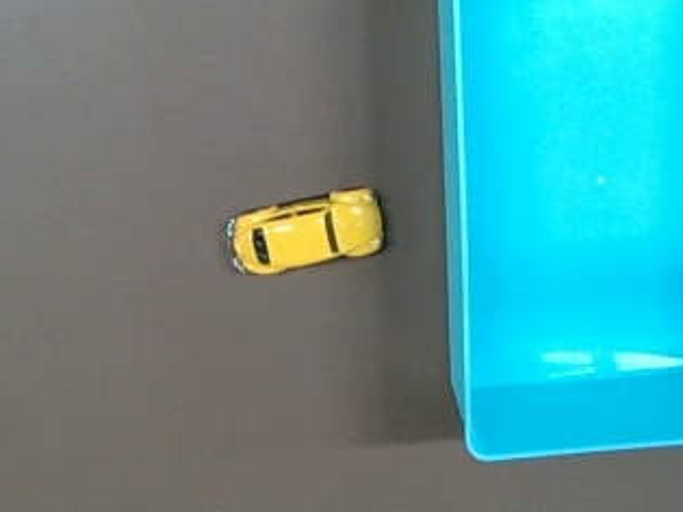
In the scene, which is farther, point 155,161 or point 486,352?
point 486,352

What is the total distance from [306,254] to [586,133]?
0.219 metres

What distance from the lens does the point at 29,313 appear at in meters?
0.609

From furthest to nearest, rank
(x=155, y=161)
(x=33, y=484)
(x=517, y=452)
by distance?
(x=33, y=484) > (x=155, y=161) > (x=517, y=452)

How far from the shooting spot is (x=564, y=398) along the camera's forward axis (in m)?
0.625

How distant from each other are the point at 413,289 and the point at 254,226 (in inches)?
5.06

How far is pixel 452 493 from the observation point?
2.171 ft

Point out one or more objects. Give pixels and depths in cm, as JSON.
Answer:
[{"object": "empty bin", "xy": [460, 192], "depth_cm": 50.7}]

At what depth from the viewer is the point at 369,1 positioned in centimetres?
58.2

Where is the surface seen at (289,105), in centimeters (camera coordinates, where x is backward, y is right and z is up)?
(-59.3, -3.7, 10.6)

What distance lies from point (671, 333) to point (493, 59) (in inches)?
9.74

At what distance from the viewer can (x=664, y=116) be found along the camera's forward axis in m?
0.613

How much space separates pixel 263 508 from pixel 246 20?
1.209 ft

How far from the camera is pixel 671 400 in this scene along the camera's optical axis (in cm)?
61.2

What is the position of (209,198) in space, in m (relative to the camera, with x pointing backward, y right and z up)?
(-0.602, -0.096, 0.041)

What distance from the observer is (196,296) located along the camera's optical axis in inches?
24.25

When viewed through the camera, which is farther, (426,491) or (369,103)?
(426,491)

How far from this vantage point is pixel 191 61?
1.908 ft
